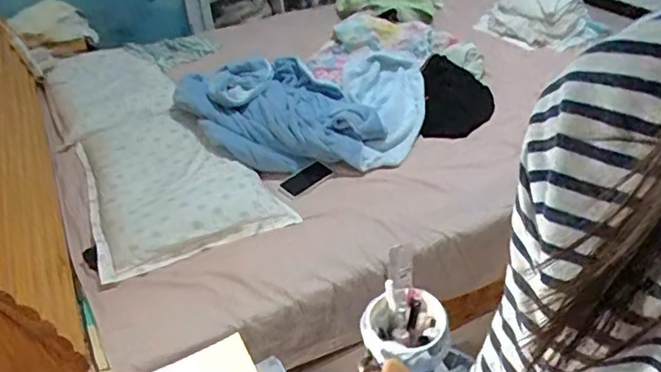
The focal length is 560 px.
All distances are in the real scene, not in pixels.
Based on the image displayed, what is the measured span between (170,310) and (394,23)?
156.1 centimetres

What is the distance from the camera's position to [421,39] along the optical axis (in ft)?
7.07

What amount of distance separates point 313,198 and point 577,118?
1323mm

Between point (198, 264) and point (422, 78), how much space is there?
39.89 inches

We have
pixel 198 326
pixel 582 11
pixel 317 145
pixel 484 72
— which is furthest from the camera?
pixel 582 11

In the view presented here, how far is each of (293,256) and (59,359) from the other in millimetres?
545

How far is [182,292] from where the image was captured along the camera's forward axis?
1.28 m

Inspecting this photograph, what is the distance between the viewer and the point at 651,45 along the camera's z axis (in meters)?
0.22

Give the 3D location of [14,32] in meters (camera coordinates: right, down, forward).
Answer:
(-1.182, -0.574, 2.103)

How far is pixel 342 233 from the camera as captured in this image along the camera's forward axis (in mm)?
1443

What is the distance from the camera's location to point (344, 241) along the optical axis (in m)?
1.42

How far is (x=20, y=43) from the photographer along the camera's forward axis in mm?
2195

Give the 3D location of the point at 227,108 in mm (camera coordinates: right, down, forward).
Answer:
(-314, -236, 1717)

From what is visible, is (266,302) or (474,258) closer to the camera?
(266,302)

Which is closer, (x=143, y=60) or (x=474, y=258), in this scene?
(x=474, y=258)

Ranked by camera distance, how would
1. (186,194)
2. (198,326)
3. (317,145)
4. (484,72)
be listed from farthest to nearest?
(484,72)
(317,145)
(186,194)
(198,326)

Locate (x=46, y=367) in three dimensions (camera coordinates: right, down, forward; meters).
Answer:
(-0.530, 0.338, 1.050)

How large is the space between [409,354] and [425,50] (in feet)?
5.50

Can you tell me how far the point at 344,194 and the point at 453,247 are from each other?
330 millimetres

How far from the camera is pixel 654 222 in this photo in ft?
0.66

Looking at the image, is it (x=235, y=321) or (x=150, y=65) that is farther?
(x=150, y=65)

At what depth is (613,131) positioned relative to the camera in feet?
0.74

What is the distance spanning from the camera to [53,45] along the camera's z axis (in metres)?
2.31
